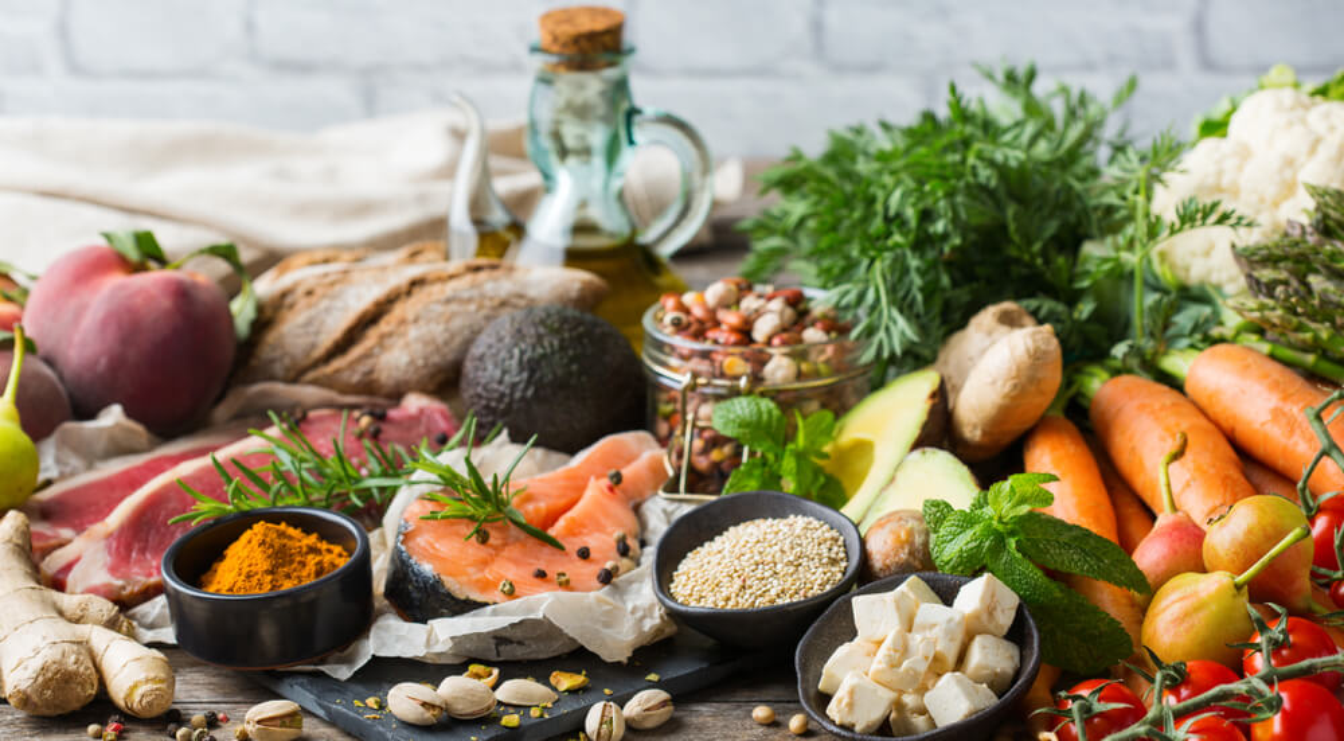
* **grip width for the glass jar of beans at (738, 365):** 9.3 centimeters
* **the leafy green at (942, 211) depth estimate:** 87.3 centimeters
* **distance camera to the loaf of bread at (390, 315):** 91.4 centimeters
